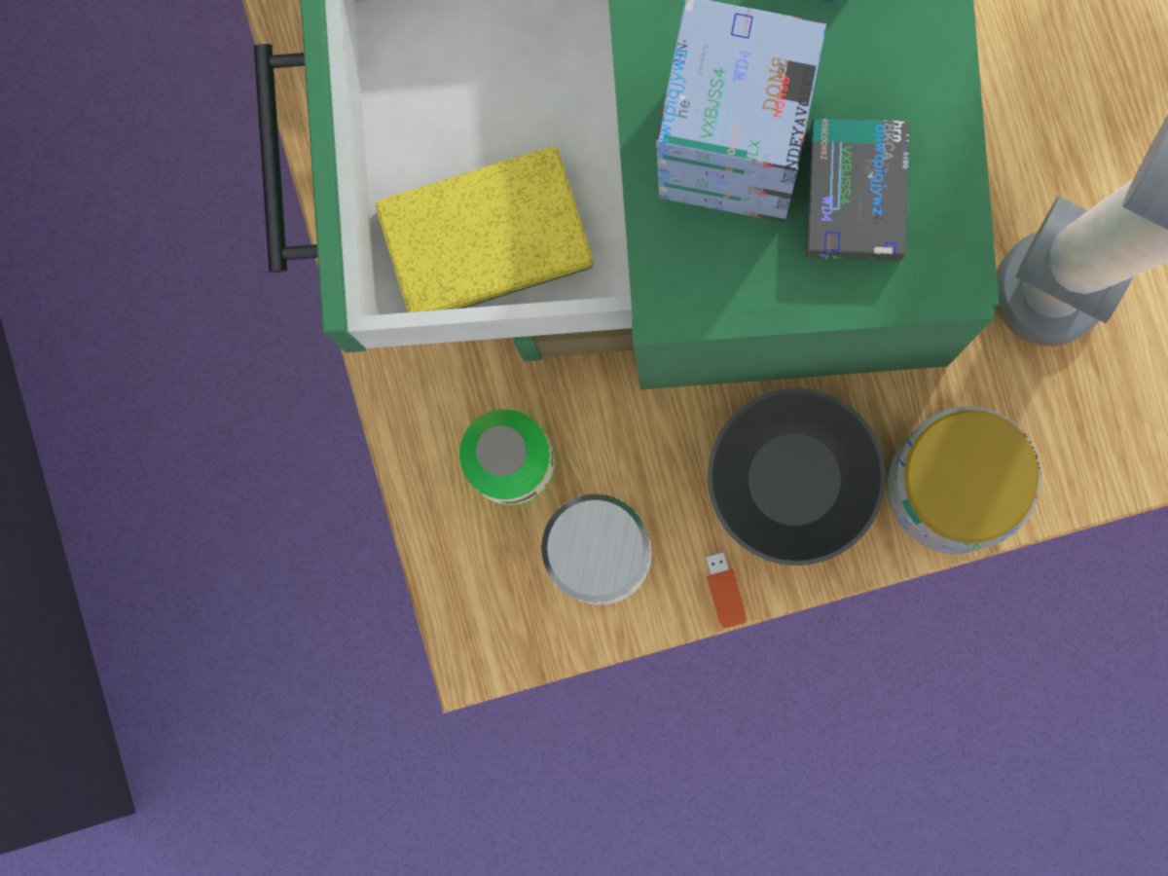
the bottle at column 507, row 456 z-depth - 1.90 metres
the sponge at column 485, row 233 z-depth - 1.84 metres
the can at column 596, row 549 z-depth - 1.89 metres
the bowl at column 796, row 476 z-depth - 2.01 metres
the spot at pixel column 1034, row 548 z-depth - 2.74 metres
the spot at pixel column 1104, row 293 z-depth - 1.82 metres
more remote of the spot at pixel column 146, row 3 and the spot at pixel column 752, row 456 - the spot at pixel column 146, row 3
